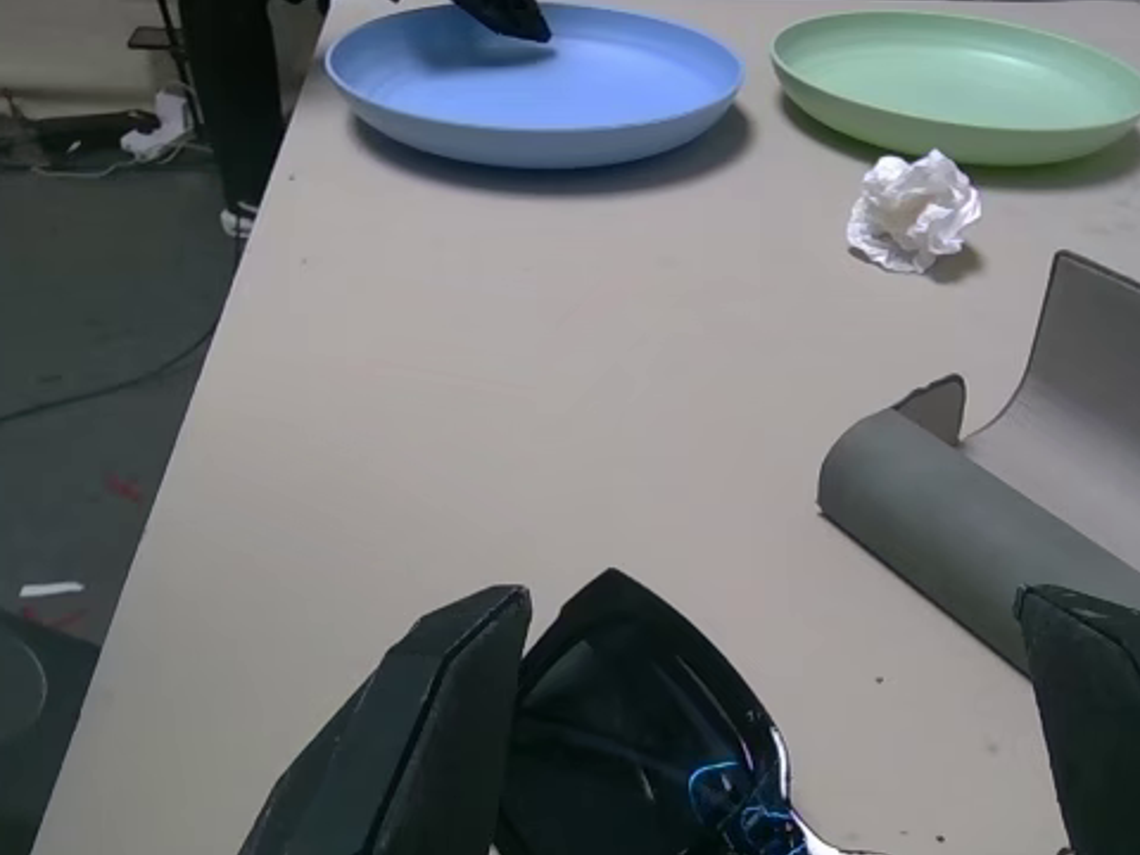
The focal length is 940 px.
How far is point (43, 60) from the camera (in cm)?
205.6
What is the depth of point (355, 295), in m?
0.311
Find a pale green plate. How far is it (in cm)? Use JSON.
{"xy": [986, 91], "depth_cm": 50.3}
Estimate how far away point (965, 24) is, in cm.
54.5
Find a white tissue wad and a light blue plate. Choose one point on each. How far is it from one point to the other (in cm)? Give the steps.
White tissue wad: at (913, 210), depth ≈ 34.0 cm
Light blue plate: at (623, 84), depth ≈ 47.6 cm
Difference in the image plane ≈ 16.0 cm
Depth difference = 47.6 − 34.0 = 13.6 cm
Distance = √(difference in the image plane² + depth difference²) = √(16.0² + 13.6²) = 21.0 cm
